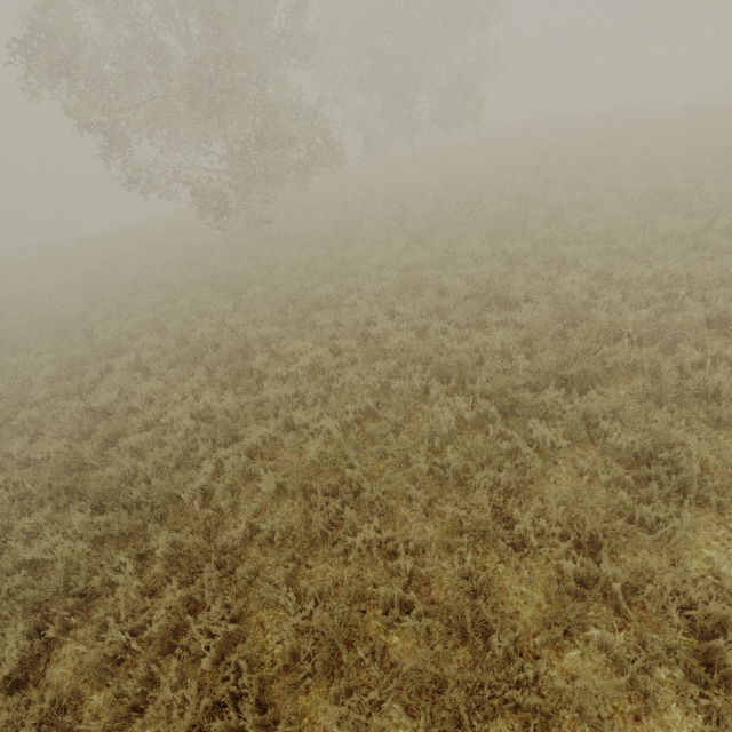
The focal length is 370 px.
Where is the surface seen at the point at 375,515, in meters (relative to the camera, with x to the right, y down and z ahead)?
(0.12, 1.80, 4.41)

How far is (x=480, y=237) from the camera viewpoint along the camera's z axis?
1141cm

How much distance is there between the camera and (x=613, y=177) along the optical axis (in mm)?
13047

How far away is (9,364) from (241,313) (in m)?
7.64

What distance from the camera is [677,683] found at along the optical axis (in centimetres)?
297

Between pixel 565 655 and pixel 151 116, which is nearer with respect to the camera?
pixel 565 655

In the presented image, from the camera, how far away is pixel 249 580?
14.3 feet

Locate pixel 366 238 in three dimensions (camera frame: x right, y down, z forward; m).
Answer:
(0.02, -4.71, 13.53)

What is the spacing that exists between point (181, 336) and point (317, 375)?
4741mm

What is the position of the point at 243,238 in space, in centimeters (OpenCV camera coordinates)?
(-621, -645, 1850)

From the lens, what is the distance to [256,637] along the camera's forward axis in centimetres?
394

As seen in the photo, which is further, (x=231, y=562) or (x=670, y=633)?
(x=231, y=562)

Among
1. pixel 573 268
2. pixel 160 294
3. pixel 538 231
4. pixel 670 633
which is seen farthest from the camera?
pixel 160 294

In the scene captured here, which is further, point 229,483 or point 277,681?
point 229,483

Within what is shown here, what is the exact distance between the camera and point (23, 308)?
15625 mm

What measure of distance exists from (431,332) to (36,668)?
7071 mm

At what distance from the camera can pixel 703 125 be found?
52.6 feet

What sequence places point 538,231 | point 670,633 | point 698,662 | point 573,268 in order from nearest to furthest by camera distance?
1. point 698,662
2. point 670,633
3. point 573,268
4. point 538,231

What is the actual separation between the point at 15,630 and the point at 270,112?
57.0 ft

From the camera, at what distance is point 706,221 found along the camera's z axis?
336 inches

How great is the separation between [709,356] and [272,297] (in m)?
9.43

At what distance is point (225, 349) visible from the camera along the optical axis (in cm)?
866
